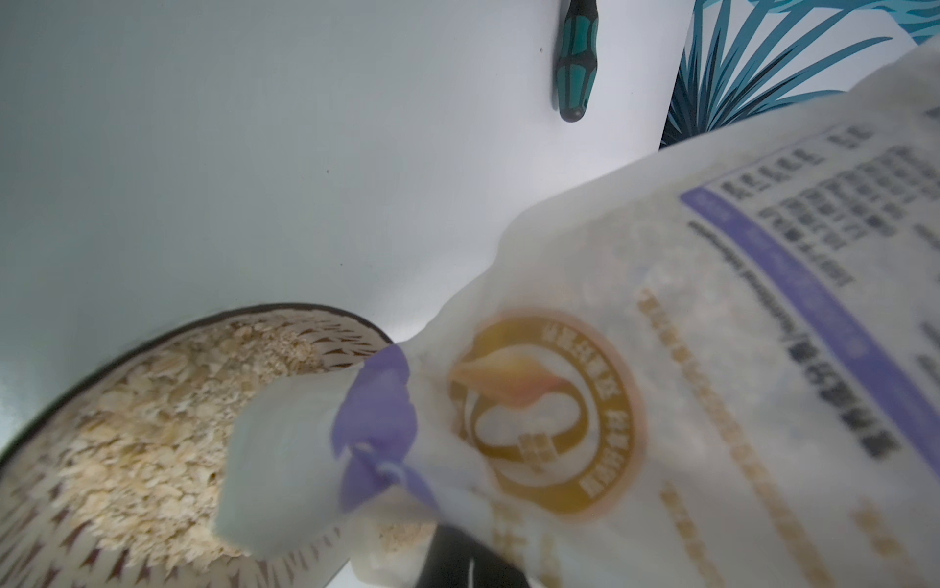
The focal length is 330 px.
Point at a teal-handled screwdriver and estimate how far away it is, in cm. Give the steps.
Pixel: (575, 68)
Edge pixels: (559, 57), (597, 63)
Apparent size = sqrt((597 - 559)^2 + (63 - 57)^2) = 38 px
Physical size: about 2.8 cm
Distance = focal length * physical size / apparent size = 330 * 2.8 / 38 = 24.3 cm
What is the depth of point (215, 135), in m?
0.114
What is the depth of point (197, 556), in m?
0.117
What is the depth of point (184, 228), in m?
0.114
